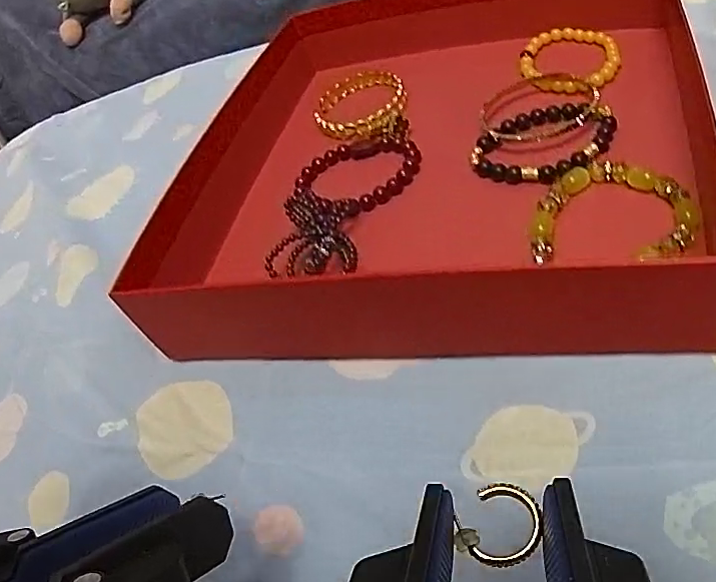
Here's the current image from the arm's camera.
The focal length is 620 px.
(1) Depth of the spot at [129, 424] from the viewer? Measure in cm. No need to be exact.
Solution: Approx. 27 centimetres
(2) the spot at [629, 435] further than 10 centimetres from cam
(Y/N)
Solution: Y
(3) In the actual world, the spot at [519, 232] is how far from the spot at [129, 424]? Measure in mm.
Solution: Approx. 195 millimetres
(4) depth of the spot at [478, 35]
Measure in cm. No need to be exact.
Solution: Approx. 37 centimetres
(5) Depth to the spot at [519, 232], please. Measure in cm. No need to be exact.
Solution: Approx. 26 centimetres
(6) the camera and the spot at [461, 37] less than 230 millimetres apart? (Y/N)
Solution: N
